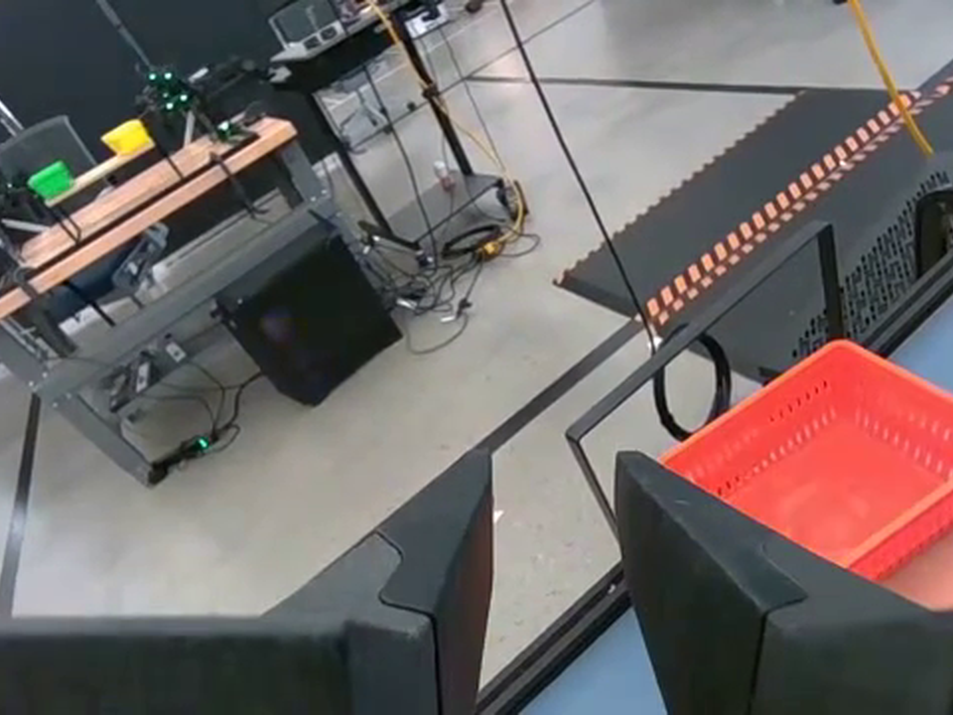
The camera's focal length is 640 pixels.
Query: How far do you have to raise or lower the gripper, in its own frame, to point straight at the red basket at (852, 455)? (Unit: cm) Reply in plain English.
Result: The up/down offset of the red basket at (852, 455) from the tool axis, in the gripper's frame, is 12.8 centimeters down.
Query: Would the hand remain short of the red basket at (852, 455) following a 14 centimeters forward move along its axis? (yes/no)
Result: yes
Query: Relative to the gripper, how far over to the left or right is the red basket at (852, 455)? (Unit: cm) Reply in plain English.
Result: Centering the tool tip on the red basket at (852, 455) calls for a sideways translation of 19.9 centimeters right.
